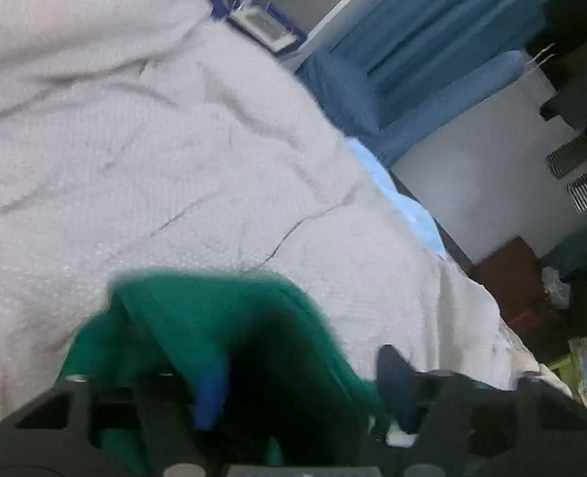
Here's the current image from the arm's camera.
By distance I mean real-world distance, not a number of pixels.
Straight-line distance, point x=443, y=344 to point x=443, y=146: 189.5 cm.
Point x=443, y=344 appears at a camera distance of 43.7 cm.
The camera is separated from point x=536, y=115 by 180.9 cm.
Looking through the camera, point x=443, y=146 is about 210.1 cm away.
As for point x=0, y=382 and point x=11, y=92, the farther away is point x=11, y=92.
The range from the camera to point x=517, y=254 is 214.6 cm.
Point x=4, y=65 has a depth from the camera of 21.8 cm.
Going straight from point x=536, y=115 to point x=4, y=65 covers 224.1 cm.
